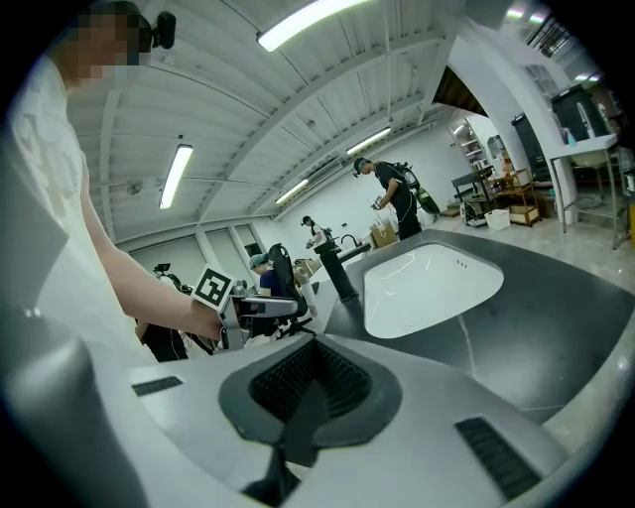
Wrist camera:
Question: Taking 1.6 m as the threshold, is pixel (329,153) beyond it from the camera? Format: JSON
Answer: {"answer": true}

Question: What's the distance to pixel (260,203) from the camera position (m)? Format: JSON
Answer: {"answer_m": 3.95}

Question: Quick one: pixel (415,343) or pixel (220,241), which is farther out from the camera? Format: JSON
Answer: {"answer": "pixel (220,241)"}

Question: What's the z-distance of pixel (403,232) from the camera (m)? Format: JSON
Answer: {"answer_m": 1.72}

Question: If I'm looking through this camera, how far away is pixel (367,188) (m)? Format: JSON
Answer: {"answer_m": 4.12}

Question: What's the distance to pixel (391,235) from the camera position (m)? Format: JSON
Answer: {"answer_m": 3.74}

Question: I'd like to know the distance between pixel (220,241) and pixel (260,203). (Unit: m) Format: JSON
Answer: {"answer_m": 1.50}

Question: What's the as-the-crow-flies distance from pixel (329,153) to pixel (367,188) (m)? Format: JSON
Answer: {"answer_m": 1.64}

